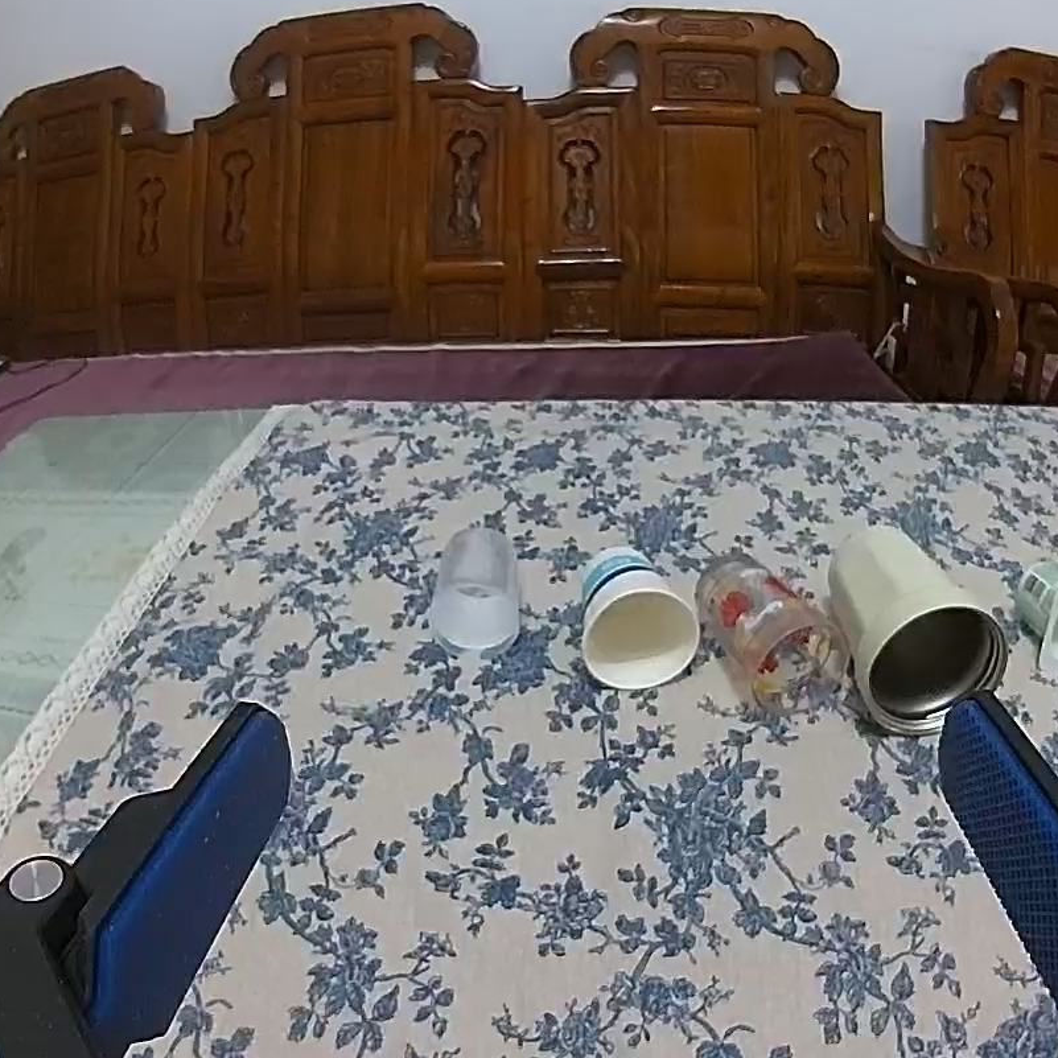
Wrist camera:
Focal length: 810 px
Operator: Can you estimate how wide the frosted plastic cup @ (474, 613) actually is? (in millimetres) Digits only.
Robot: 55
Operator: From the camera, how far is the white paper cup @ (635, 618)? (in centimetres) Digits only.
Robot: 48.7
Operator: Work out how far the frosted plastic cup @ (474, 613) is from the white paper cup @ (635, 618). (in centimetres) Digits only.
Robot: 10.8
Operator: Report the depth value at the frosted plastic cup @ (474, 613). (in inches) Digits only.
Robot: 20.3
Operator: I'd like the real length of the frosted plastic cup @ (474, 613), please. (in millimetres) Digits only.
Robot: 87
